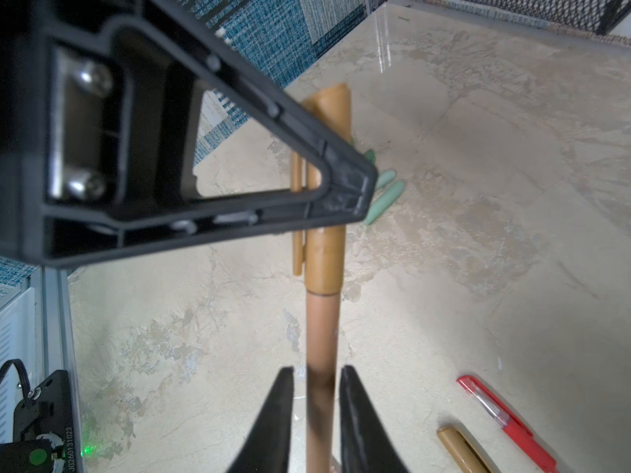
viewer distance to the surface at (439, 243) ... 26.3 cm
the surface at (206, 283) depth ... 33.6 cm
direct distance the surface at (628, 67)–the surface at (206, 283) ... 52.1 cm
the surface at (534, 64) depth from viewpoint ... 31.6 cm
